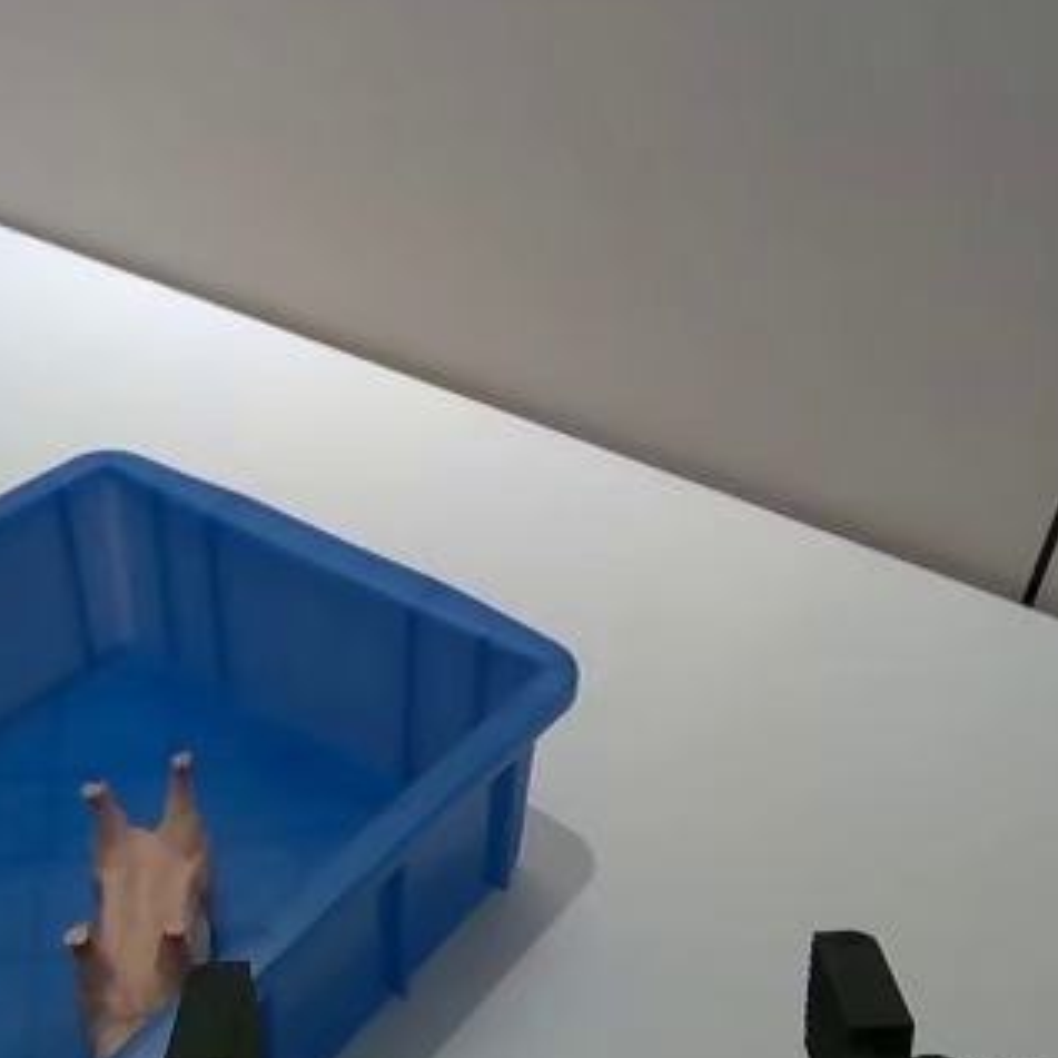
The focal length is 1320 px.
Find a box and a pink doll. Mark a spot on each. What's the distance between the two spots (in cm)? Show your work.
Box: pixel (325, 552), depth ≈ 37.3 cm
Pink doll: pixel (138, 909), depth ≈ 31.6 cm
Gap in the image plane ≈ 9.8 cm
Depth gap = 37.3 - 31.6 = 5.7 cm
Distance = √(gap in the image plane² + depth gap²) = √(9.8² + 5.7²) = 11.3 cm
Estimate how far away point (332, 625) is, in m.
0.381
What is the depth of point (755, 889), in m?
0.386
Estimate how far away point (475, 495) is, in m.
0.542
